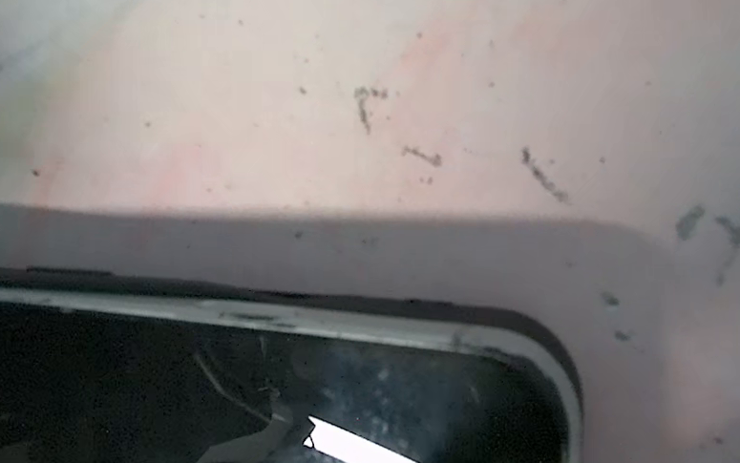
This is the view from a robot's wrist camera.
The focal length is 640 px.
Which is further into the scene, the spot at x=708, y=40 or the spot at x=306, y=94? Answer: The farther one is the spot at x=306, y=94.
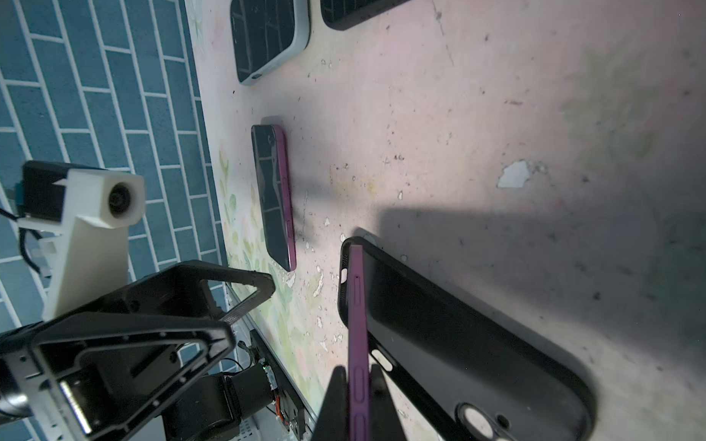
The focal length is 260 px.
Which is further into the scene, the spot at x=346, y=78 or the spot at x=322, y=348? Answer: The farther one is the spot at x=322, y=348.
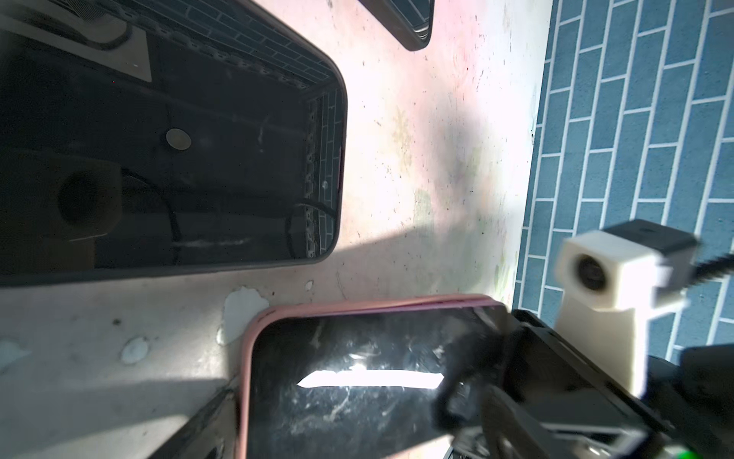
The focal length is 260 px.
Which is further into the scene, the spot at x=436, y=82 or the spot at x=297, y=381? Answer: The farther one is the spot at x=436, y=82.
